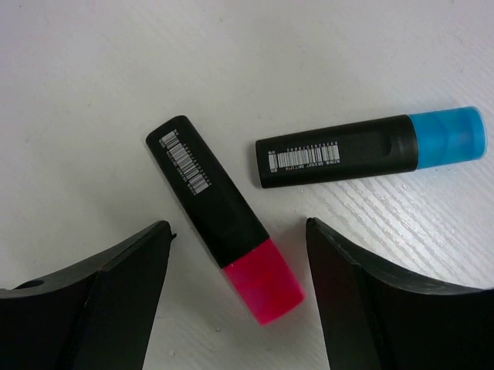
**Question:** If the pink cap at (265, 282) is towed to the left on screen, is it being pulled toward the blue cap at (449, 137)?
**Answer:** no

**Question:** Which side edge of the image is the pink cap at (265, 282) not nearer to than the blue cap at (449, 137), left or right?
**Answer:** right

